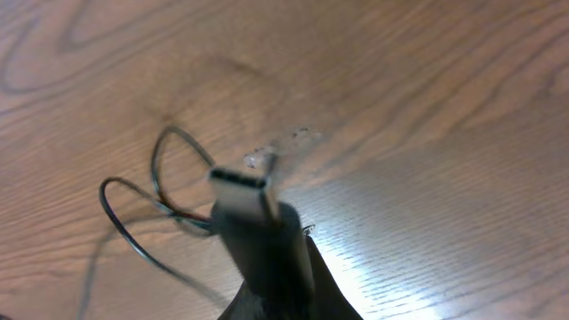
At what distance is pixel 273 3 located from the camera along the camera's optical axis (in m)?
0.281

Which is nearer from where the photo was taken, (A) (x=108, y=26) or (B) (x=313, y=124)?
(B) (x=313, y=124)

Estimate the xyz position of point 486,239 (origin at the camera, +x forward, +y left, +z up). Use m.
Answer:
(0.271, -0.181, -0.071)

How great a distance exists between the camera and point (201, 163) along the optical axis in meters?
0.320

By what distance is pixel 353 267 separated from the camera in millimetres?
302

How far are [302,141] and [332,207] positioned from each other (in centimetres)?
7.1

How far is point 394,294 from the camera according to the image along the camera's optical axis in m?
0.297

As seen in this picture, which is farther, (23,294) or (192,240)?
(23,294)

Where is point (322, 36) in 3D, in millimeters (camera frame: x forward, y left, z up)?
(276, -35, 113)

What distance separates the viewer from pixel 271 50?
287mm

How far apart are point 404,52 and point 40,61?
0.394 metres

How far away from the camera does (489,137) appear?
0.259m

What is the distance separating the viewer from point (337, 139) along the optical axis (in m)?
0.286

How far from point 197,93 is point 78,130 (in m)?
0.158

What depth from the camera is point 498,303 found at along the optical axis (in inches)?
10.93

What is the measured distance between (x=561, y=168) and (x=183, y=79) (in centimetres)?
35.0

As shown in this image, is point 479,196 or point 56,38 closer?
point 479,196

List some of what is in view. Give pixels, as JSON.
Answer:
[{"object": "flat plug", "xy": [241, 190]}]
